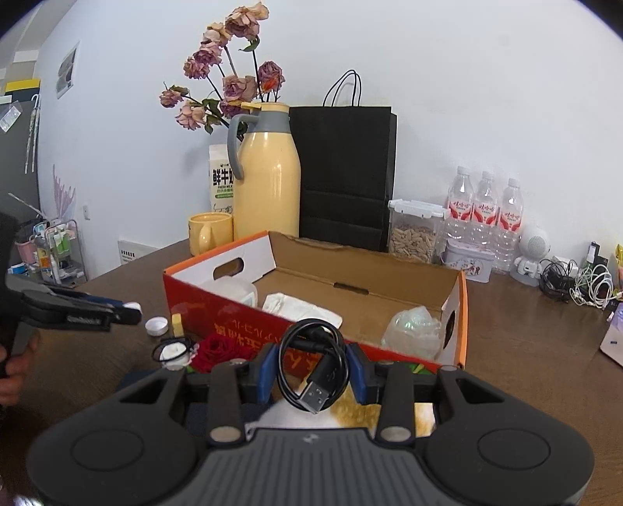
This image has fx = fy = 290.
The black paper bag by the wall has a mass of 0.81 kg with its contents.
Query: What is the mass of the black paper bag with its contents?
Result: The black paper bag with its contents has a mass of 0.81 kg.
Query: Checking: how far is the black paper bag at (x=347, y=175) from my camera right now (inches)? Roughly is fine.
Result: I'd say 23 inches.
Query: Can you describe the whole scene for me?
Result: You are holding a coiled black cable over a dark table, with an open red and white box just beyond it. Behind the box are a yellow pitcher, a yellow mug, dried-looking pink flowers, a black paper bag and a clear tub, with three clear bottles to the right. On the left, a hand holds another dark device, and a pale wall fills the background.
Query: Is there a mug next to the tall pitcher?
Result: Yes, a yellow mug stands just to the left of the pitcher.
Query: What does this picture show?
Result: Your black gripper is holding a coiled black USB cable in front of an open red cardboard box on a dark brown table.
